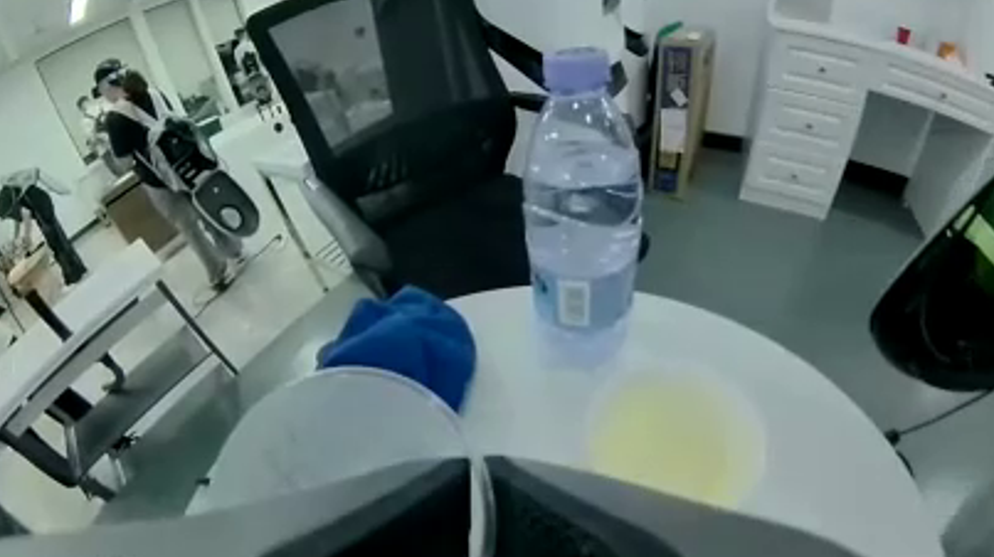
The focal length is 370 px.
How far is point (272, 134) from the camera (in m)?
2.96
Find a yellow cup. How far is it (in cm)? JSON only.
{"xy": [679, 439], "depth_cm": 13.9}
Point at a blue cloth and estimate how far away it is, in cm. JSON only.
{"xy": [400, 338], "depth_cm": 23.8}
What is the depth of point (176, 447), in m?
0.98
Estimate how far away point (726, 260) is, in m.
1.19
